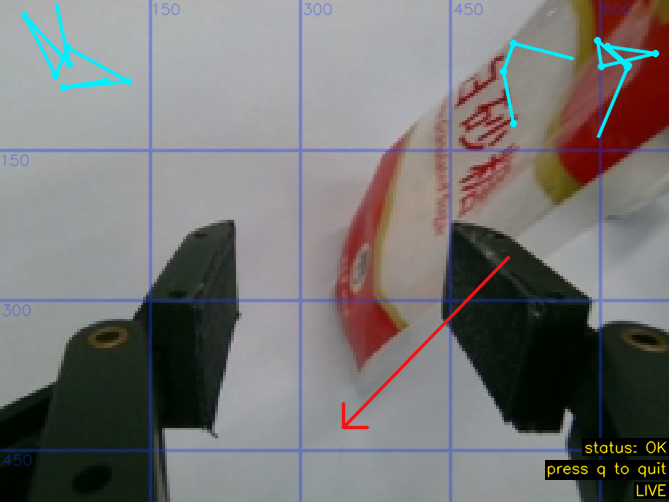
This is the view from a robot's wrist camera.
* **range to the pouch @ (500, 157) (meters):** 0.147
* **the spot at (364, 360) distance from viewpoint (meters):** 0.185
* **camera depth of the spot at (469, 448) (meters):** 0.215
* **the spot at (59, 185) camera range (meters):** 0.209
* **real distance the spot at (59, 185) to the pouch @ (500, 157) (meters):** 0.195
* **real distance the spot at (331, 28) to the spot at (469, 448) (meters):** 0.292
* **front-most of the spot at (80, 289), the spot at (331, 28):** spot at (80, 289)
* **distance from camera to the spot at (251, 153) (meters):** 0.256
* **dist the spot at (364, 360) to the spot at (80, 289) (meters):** 0.126
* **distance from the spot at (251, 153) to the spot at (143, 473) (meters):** 0.224
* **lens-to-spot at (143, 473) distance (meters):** 0.048
